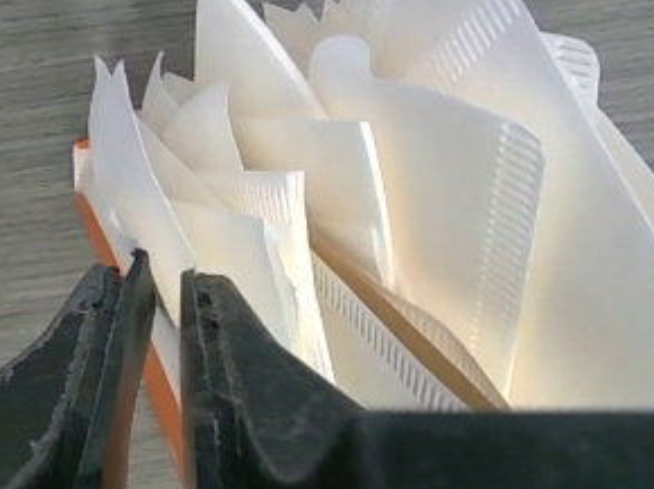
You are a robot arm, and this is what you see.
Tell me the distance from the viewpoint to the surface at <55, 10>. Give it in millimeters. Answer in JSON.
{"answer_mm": 248}
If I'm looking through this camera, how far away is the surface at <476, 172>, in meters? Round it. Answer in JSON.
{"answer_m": 0.15}
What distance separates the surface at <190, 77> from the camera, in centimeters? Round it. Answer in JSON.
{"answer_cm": 26}
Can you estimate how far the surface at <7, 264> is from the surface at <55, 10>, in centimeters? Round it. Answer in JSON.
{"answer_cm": 8}
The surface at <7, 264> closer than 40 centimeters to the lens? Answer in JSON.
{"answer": true}
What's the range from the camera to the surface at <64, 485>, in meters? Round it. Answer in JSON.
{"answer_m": 0.06}
